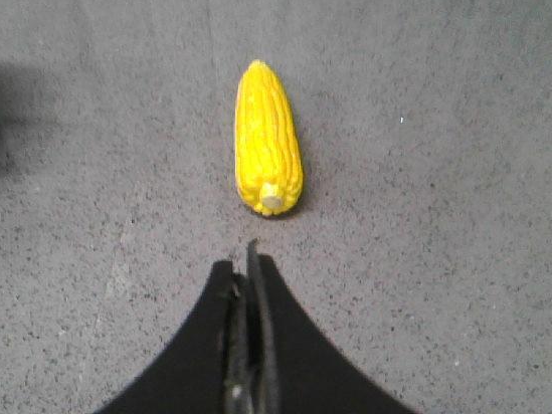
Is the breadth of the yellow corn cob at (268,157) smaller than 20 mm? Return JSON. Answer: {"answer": false}
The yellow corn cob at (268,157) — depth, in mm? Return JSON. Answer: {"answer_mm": 358}
